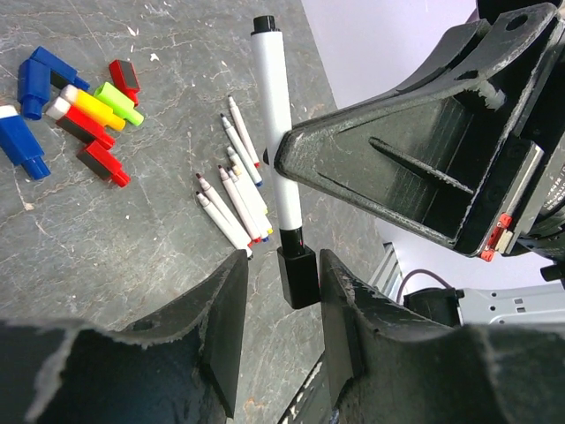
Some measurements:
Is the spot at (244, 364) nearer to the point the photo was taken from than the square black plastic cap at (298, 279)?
no
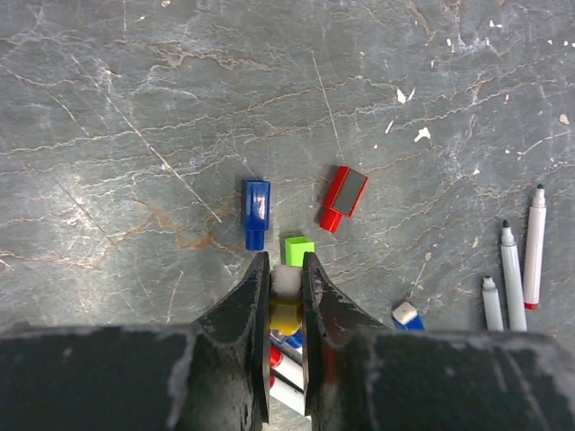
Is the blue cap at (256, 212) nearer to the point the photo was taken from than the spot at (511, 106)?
yes
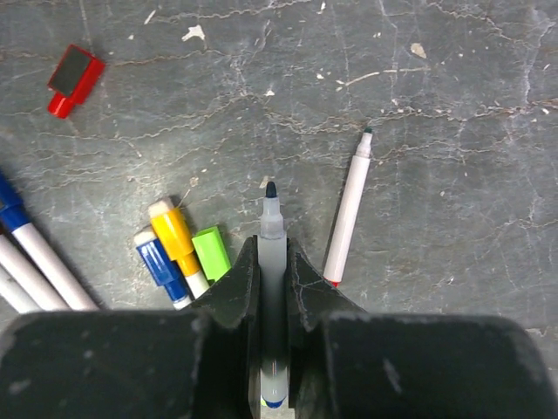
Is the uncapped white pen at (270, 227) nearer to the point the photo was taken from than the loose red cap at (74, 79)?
yes
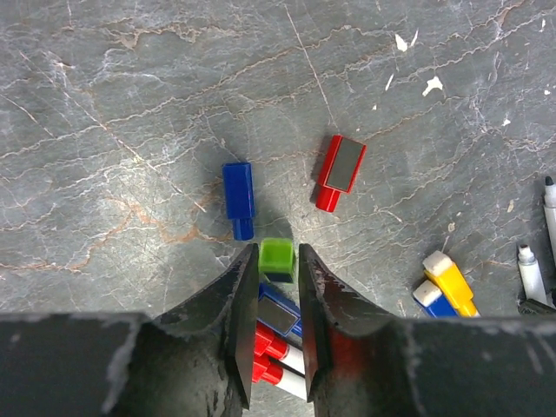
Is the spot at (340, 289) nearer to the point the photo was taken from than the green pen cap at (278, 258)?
yes
